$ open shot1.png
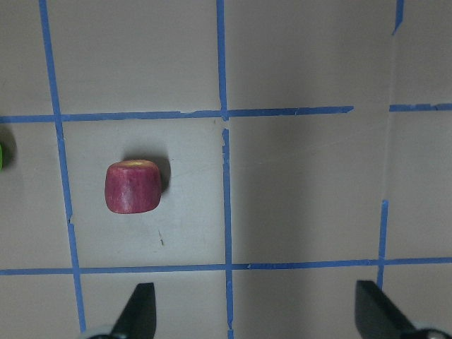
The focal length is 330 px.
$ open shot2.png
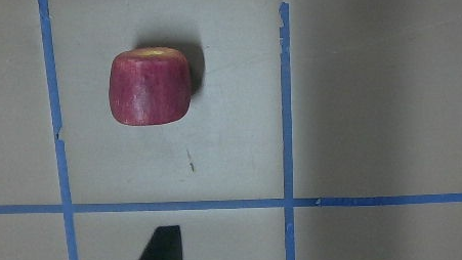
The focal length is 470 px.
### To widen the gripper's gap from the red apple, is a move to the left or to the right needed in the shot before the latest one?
Right

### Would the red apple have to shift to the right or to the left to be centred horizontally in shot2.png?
Right

